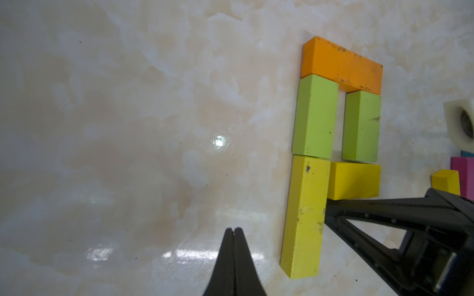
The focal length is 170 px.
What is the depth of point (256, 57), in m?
0.128
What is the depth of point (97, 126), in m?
0.094
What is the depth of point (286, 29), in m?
0.137
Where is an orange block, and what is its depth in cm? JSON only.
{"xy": [331, 62], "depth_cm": 13.6}
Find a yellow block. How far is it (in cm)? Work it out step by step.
Pixel: (310, 170)
Edge pixels: (286, 216), (324, 220)
Apparent size = √((324 − 286)² + (220 − 216)²) = 38 px
Actual size ≈ 3.1 cm
Depth = focal length × actual size ÷ apparent size = 170 × 3.1 ÷ 38 = 13.9 cm
